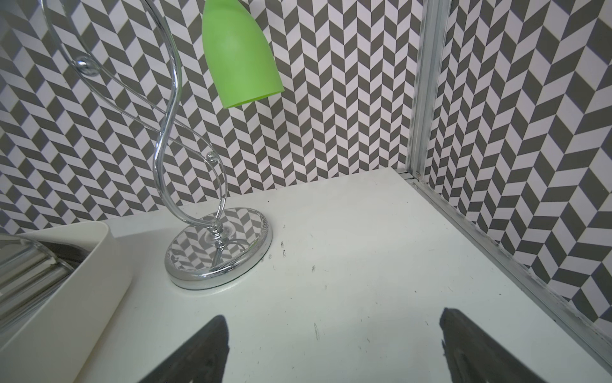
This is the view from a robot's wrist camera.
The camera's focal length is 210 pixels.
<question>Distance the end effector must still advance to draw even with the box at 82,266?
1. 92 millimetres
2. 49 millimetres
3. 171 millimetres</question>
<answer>1</answer>
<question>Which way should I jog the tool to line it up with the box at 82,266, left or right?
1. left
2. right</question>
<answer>1</answer>
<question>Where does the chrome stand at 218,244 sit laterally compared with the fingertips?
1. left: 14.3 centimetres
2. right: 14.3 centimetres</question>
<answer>1</answer>
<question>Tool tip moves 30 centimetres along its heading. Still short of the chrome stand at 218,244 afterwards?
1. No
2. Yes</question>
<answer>1</answer>
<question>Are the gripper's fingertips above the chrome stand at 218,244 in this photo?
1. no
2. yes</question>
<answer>1</answer>
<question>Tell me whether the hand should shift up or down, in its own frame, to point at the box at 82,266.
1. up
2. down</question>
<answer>2</answer>
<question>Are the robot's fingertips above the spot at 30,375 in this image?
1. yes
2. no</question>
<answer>1</answer>
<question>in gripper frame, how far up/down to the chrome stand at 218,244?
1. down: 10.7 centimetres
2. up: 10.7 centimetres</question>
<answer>1</answer>
